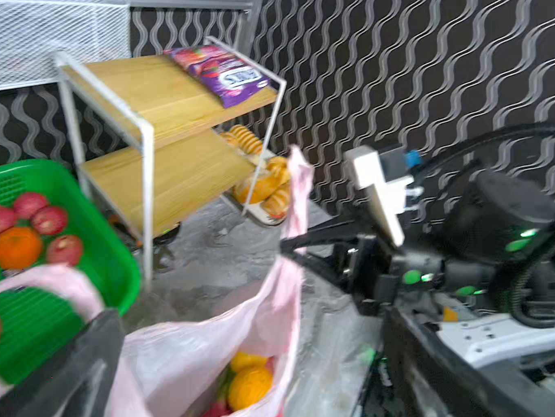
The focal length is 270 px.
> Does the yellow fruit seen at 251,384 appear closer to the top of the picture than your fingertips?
No.
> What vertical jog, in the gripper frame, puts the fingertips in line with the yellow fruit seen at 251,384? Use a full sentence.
The gripper's vertical error to the yellow fruit seen at 251,384, expressed in its own frame, is 31.6 cm down.
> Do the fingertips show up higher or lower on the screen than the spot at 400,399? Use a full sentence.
In the photo, the fingertips appear higher than the spot at 400,399.
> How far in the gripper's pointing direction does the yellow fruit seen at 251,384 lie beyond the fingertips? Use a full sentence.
Along the gripper's pointing direction, the yellow fruit seen at 251,384 lies ahead of the fingertips by 14.5 cm.
